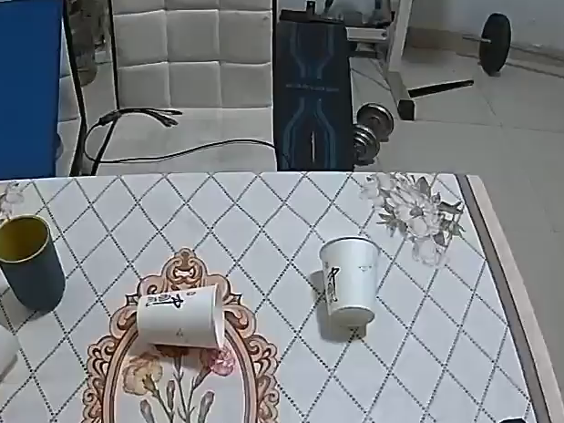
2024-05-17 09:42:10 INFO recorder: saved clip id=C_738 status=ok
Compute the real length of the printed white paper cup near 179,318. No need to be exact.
About 96 mm.
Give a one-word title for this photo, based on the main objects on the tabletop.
Cups
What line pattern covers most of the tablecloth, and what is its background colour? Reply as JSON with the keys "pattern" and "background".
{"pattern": "diamond lattice", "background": "white"}
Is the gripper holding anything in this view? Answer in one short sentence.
No, nothing can be seen held by a gripper here.
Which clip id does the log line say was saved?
C_738
